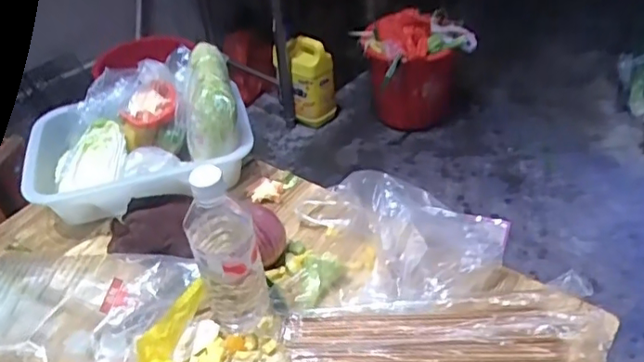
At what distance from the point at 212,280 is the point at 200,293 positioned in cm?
7.0

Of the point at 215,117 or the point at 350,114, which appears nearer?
the point at 215,117

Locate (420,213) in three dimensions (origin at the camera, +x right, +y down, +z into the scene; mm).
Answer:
(114, 37, 668)

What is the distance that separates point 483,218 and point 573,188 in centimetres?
35.1

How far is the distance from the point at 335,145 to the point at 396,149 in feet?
0.63

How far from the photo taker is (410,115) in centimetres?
168.8

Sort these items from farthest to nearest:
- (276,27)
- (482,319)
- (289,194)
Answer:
(276,27), (289,194), (482,319)

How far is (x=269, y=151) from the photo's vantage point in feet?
5.61

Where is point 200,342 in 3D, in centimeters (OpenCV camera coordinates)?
(-13.3, 17.8, 63.4)

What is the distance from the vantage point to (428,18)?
1.49 m

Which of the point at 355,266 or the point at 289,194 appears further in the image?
the point at 289,194

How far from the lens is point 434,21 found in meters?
1.51

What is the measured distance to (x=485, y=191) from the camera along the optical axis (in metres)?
1.62

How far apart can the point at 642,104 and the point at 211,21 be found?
4.691 ft

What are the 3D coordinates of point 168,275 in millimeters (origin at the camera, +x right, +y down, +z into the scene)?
(-175, 107, 657)

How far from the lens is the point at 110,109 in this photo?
82.2cm

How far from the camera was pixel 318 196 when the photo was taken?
76.3 centimetres

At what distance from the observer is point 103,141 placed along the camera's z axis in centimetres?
79.6

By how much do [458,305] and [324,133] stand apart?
1.18 metres

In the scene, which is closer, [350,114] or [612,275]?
[612,275]

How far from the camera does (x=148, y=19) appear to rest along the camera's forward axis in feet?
5.99

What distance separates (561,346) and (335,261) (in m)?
0.26

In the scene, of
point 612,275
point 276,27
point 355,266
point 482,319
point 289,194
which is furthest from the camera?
point 276,27
